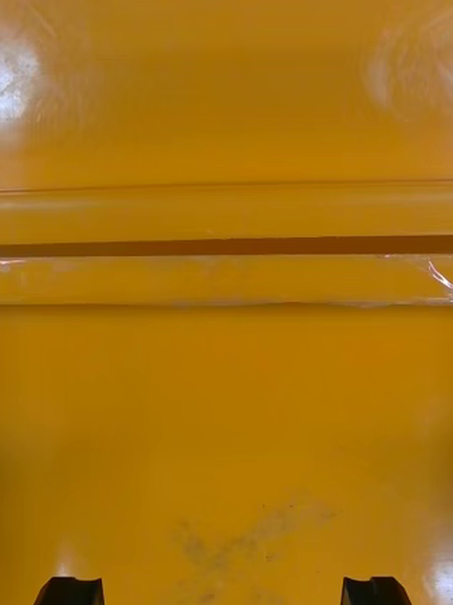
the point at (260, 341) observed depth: 235 mm
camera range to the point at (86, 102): 220 mm
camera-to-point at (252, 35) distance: 215 mm
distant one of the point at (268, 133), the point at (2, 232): the point at (268, 133)
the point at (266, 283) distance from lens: 166 mm
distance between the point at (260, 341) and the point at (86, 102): 123 mm
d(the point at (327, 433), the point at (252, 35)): 172 mm
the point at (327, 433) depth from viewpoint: 241 mm
